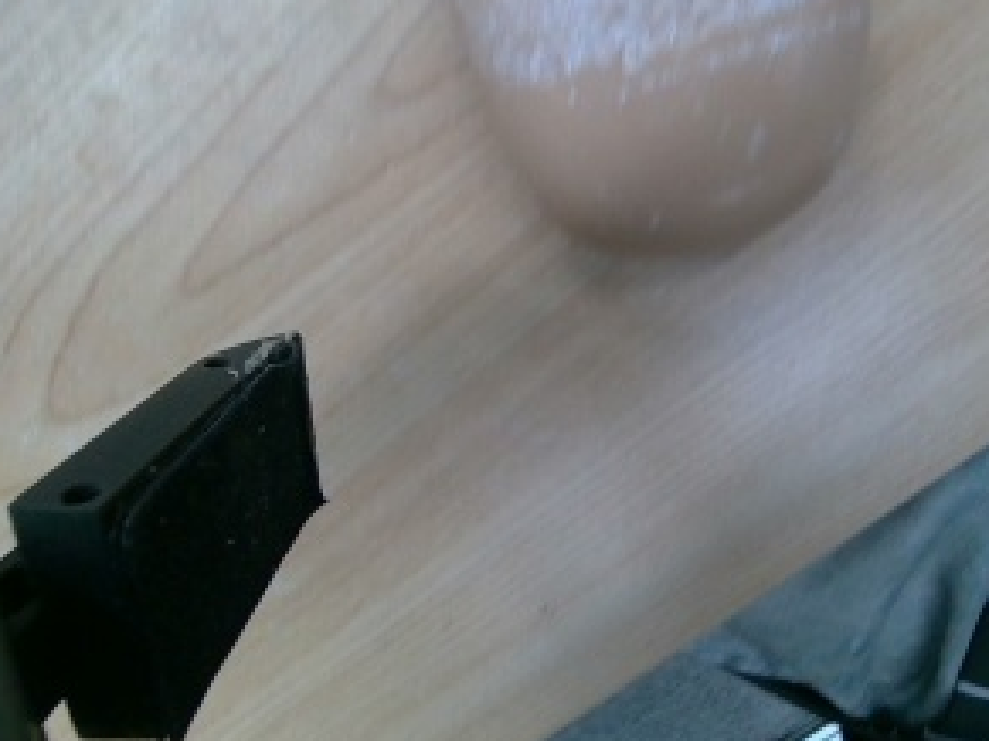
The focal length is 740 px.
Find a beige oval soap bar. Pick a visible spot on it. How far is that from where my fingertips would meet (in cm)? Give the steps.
Where the fingertips would meet: at (648, 396), depth ≈ 11.2 cm
Beige oval soap bar: at (667, 56), depth ≈ 9.6 cm
Forward = object depth − fingertip depth = 9.6 − 11.2 = -1.6 cm
Right of the fingertips ≈ 0.1 cm
Down from the fingertips ≈ -4.6 cm
Total distance = √(forward² + right² + down²) = √((-1.6)² + 0.1² + (-4.6)²) = 4.9 cm
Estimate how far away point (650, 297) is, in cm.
13.7
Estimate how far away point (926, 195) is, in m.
0.132
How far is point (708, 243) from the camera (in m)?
0.115
